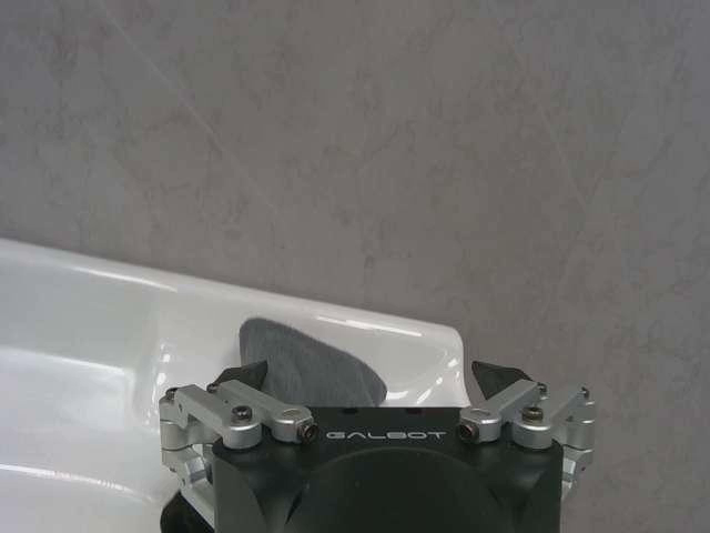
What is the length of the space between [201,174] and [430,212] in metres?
0.163

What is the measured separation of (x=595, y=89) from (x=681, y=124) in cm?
7.5

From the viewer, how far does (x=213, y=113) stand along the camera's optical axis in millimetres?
275

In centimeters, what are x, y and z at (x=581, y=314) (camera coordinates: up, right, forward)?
(-3.9, 20.0, 36.3)

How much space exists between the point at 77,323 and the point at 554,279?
14.00 inches

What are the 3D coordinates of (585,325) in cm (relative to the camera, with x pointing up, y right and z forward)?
(-4.9, 20.6, 36.8)

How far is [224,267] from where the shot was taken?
316mm

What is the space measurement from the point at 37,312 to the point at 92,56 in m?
0.168

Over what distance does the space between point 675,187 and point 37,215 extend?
1.522 ft

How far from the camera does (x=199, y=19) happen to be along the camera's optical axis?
0.254 m

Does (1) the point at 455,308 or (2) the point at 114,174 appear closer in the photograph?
(2) the point at 114,174

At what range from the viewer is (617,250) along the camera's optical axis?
0.342m

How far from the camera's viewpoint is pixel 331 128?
286 millimetres

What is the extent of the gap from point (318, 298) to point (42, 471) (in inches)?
7.73

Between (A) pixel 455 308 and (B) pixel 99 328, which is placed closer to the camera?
(B) pixel 99 328

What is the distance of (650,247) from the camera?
1.125ft

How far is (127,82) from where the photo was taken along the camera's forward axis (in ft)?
0.864

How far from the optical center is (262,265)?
0.318 m

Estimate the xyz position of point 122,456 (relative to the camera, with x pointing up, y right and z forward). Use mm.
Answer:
(-110, -131, 249)

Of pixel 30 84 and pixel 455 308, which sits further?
pixel 455 308

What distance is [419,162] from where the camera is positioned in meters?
0.301
